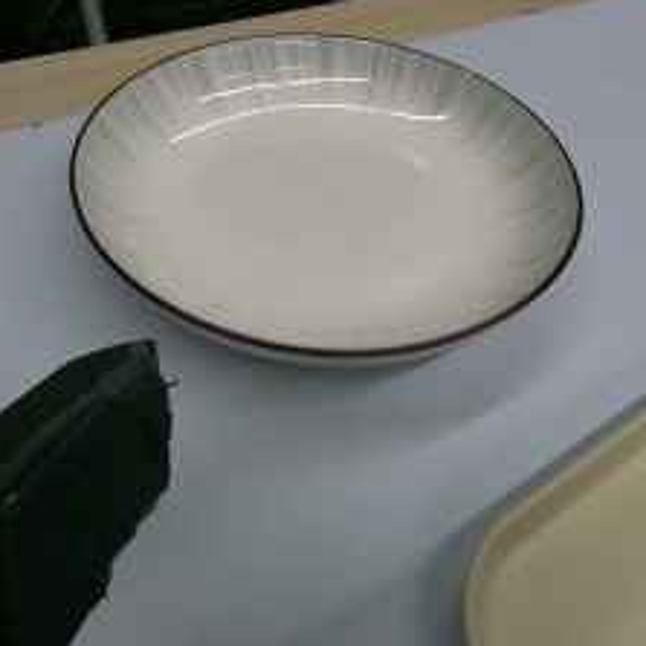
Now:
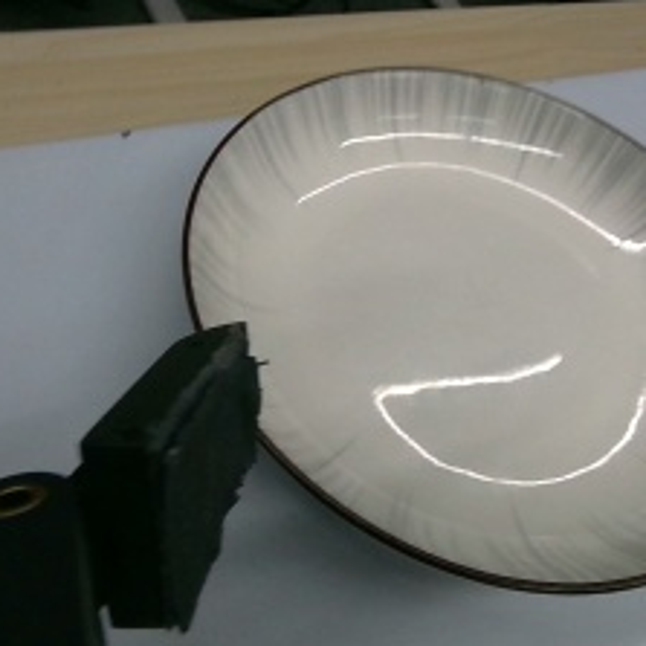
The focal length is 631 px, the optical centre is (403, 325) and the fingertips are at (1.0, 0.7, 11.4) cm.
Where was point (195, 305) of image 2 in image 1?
[93, 233]
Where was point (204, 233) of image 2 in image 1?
[92, 170]
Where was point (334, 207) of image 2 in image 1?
[206, 147]
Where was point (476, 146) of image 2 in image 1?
[328, 87]
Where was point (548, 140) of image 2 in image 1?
[387, 74]
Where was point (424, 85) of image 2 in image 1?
[274, 46]
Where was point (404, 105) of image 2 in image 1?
[259, 63]
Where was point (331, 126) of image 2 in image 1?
[197, 86]
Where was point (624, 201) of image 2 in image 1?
[455, 111]
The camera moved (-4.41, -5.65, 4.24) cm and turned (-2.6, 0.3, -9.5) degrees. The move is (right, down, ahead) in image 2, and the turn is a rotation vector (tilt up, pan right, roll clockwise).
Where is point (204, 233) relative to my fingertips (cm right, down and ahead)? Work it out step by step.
In image 1: (92, 170)
Lens distortion: small
Without the rotation = (92, 170) rotated by (2.6, -0.3, 9.5) degrees = (116, 88)
Shift in y = 88 - 233 = -145 px
Pixels from centre = 88 - 325 = -237 px
Depth = (focal length × move down - pixels from centre × move ahead) / shift = (631 × (-5.65) - (-237) × 4.24) / (-145) = (-3565.15 - (-1004.88)) / (-145) = -2560.27 / (-145) = 17.7 cm
Right of the camera = (x - centre x) × depth / focal length = (204 - 403) × 17.7 / 631 = -5.6 cm
Down from the camera = (y - centre y) × depth / focal length = (233 - 325) × 17.7 / 631 = -2.6 cm
Offset = (right, down, depth) - fingertips = (-5.6, -2.6, 17.7) - (1.0, 0.7, 11.4) = (-6.6, -3.3, 6.3) cm
Would the fingertips close on that exact spot? no
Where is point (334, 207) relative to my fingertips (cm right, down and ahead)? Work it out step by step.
In image 1: (206, 147)
Lens distortion: small
Without the rotation = (206, 147) rotated by (2.6, -0.3, 9.5) degrees = (234, 84)
Shift in y = 84 - 207 = -123 px
Pixels from centre = 84 - 325 = -241 px
Depth = (focal length × move down - pixels from centre × move ahead) / shift = (631 × (-5.65) - (-241) × 4.24) / (-123) = (-3565.15 - (-1021.84)) / (-123) = -2543.31 / (-123) = 20.7 cm
Right of the camera = (x - centre x) × depth / focal length = (334 - 403) × 20.7 / 631 = -2.3 cm
Down from the camera = (y - centre y) × depth / focal length = (207 - 325) × 20.7 / 631 = -3.9 cm
Offset = (right, down, depth) - fingertips = (-2.3, -3.9, 20.7) - (1.0, 0.7, 11.4) = (-3.3, -4.6, 9.3) cm
Would the fingertips close on that exact spot? no
